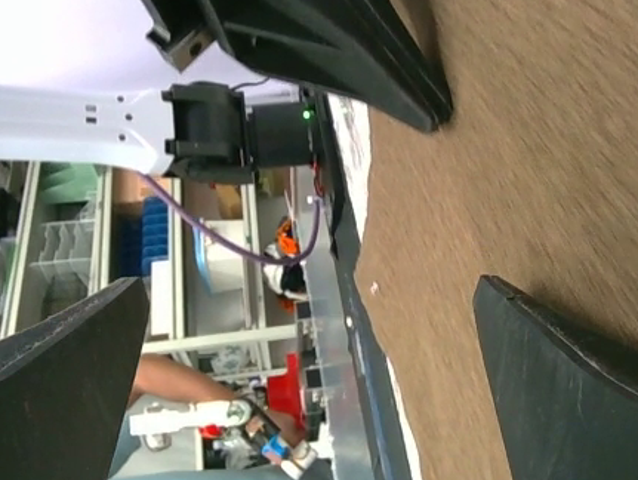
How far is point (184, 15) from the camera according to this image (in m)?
0.204

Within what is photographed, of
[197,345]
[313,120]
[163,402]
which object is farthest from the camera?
[197,345]

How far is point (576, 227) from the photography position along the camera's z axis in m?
0.124

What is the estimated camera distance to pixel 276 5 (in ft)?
0.621

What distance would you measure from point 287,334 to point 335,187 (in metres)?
1.810

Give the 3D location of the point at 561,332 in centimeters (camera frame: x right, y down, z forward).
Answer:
(4.3, 1.6, 10.2)

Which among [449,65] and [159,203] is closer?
[449,65]

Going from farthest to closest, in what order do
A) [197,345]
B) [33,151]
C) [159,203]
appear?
[159,203] → [197,345] → [33,151]

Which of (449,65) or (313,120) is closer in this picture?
(449,65)

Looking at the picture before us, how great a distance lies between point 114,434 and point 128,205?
8.870 feet

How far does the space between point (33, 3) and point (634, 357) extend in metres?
0.796

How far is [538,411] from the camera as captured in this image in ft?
0.349

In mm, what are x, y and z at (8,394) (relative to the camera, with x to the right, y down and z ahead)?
(-46, 23, 88)

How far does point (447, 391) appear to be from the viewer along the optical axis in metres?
0.235

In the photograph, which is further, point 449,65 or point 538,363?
point 449,65

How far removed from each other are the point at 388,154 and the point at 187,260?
2.318 m

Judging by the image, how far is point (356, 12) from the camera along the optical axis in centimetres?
17.1

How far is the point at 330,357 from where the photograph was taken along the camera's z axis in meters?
0.737

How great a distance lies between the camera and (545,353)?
10.2cm

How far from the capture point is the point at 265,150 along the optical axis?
53.9 cm

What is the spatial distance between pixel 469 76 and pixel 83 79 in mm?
793

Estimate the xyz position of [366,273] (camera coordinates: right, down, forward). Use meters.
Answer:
(0.030, 0.021, 0.367)
